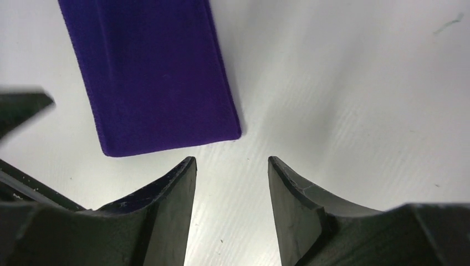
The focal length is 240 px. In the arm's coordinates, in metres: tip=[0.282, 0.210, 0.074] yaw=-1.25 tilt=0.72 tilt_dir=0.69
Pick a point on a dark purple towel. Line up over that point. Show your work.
Dark purple towel: pixel (146, 46)
Spot straight below the gripper: (255, 136)
Gap right in the picture ~ -0.099 m
Gap up in the picture ~ 0.078 m
Picture right, in the arm's axes = (cos(yaw), sin(yaw)) = (cos(-1.25), sin(-1.25)) = (0.315, -0.949)
Picture up, in the arm's axes = (-sin(yaw), cos(yaw)) = (0.949, 0.315)
Move = gap right * picture right + gap up * picture up = -0.099 * (0.315, -0.949) + 0.078 * (0.949, 0.315) = (0.043, 0.119) m
Target = tip + move = (0.282, 0.210) + (0.043, 0.119) = (0.325, 0.329) m
Distance to move = sqrt(0.043**2 + 0.119**2) = 0.127 m
Lined up to begin with (within 0.02 m)? 0.127 >= 0.02, so no
